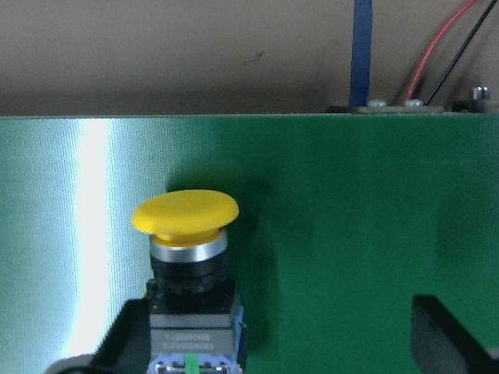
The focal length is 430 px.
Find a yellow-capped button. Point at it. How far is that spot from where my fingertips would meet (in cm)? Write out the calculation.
Where the fingertips would meet: pixel (277, 306), depth ≈ 16.0 cm
Yellow-capped button: pixel (181, 217), depth ≈ 15.1 cm
Ahead = object depth - fingertip depth = 15.1 - 16.0 = -0.9 cm
Right of the fingertips ≈ -3.4 cm
Down from the fingertips ≈ -3.5 cm
Distance = √(ahead² + right² + down²) = √((-0.9)² + (-3.4)² + (-3.5)²) = 5.0 cm
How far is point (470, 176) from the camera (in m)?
0.169
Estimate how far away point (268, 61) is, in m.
0.239
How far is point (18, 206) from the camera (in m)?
0.184
